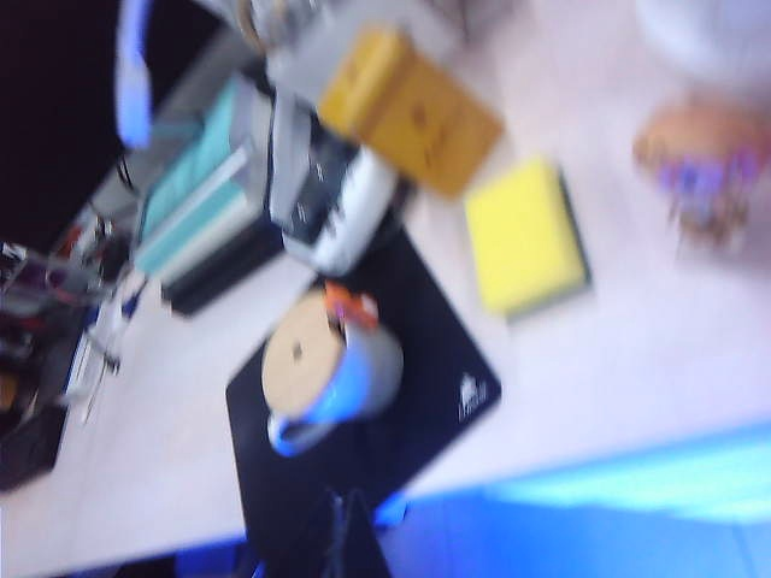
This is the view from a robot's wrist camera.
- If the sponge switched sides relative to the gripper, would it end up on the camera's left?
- yes
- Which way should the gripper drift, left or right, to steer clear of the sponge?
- left
